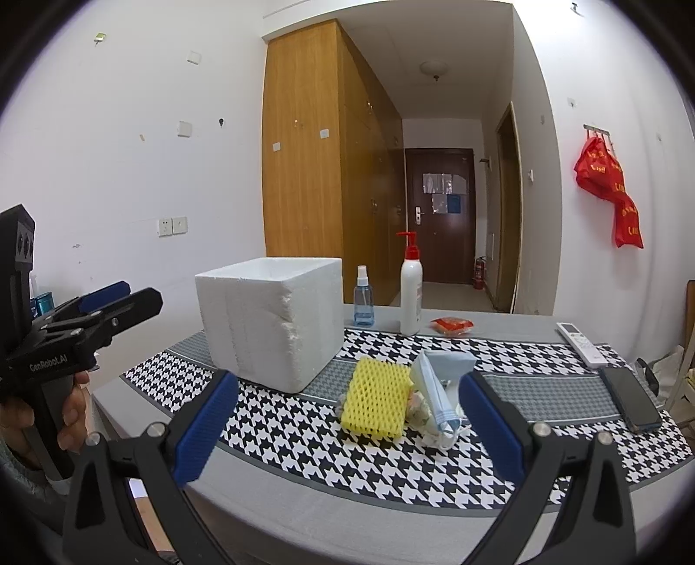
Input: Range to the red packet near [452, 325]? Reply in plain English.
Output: It's roughly 49.4 cm from the lens.
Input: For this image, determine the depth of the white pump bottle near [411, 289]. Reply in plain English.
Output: Approximately 48.4 cm.
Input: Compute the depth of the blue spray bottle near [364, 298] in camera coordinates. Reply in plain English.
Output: The depth is 55.7 cm.
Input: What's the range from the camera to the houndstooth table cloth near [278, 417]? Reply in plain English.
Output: I'd say 29.6 cm.
